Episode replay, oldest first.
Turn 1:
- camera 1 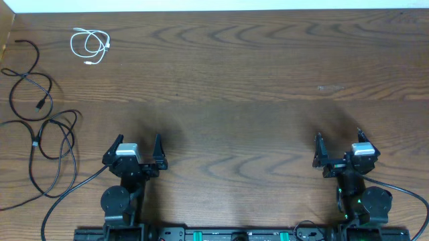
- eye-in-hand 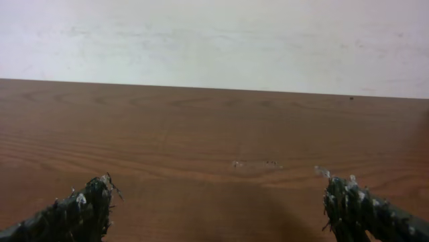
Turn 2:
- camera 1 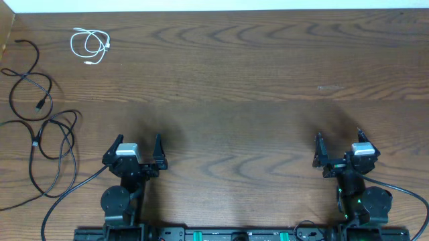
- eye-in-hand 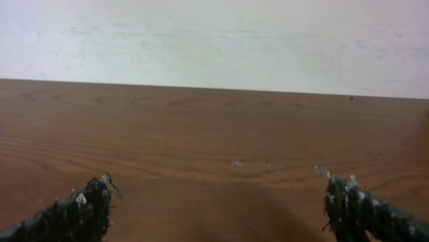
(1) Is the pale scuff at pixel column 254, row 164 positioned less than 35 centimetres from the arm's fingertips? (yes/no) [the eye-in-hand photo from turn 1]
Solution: Yes
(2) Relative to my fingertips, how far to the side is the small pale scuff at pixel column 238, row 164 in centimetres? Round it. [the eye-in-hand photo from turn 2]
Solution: Just about 4 centimetres to the right.
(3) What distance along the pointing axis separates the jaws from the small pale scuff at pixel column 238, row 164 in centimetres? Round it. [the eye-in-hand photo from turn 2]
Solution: Looks like 22 centimetres.
